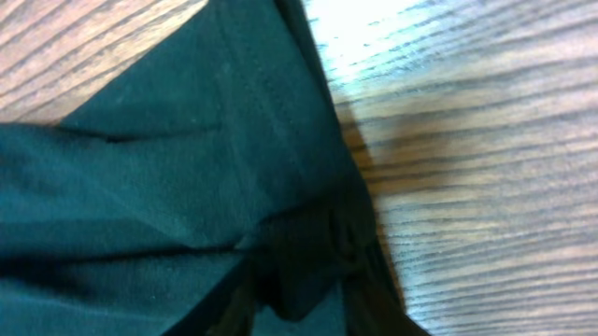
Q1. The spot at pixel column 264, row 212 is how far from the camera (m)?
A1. 0.126 metres

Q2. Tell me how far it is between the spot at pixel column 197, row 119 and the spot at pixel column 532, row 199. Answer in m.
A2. 0.134 metres

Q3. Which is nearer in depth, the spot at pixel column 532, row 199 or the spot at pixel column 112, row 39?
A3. the spot at pixel column 532, row 199

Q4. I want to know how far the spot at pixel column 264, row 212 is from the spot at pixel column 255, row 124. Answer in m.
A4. 0.036 metres

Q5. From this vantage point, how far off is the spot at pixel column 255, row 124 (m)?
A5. 0.120 metres

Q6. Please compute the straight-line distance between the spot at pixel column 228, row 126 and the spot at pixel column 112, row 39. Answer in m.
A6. 0.069 metres

